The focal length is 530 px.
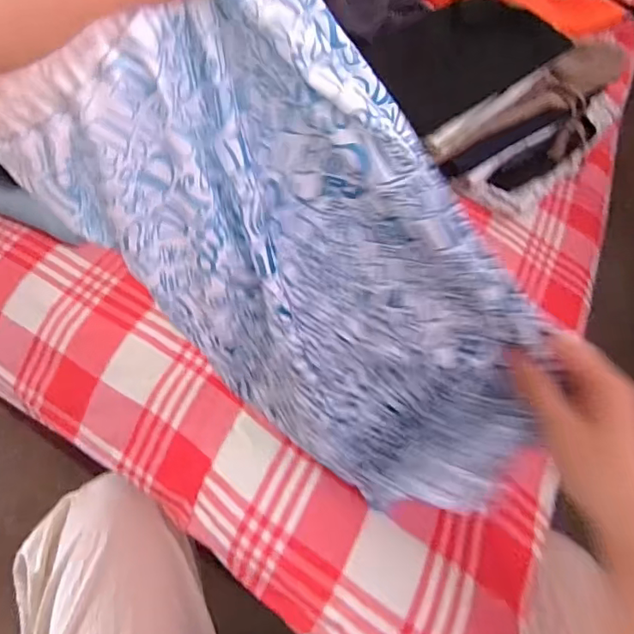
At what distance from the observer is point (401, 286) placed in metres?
0.348

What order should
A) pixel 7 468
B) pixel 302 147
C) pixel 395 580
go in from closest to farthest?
pixel 302 147 → pixel 395 580 → pixel 7 468

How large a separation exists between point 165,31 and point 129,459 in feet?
1.410

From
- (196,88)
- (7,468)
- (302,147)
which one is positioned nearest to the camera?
(196,88)

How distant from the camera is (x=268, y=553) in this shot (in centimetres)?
47.4

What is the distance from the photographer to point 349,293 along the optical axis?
0.347 m

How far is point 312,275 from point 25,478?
0.857 meters

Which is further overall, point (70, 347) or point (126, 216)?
point (70, 347)

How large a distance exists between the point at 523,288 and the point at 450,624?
36.0 cm

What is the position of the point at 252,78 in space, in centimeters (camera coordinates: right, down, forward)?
(-3.0, -11.4, 23.4)

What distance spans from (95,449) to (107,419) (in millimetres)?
34

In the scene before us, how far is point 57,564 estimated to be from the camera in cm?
54.2

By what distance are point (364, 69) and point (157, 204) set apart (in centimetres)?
12.2

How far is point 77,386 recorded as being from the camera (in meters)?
0.535

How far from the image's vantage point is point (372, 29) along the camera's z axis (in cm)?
74.1

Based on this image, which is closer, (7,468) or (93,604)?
(93,604)

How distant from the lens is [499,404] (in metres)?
0.415

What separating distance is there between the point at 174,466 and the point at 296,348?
0.245 m

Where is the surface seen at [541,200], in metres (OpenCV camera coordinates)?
(0.302, -0.165, 0.740)

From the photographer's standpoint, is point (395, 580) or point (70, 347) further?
point (70, 347)

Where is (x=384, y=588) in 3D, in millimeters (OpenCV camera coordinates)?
(48, 204, 462)

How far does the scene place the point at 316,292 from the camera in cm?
33.8

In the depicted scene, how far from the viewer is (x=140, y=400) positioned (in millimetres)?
516
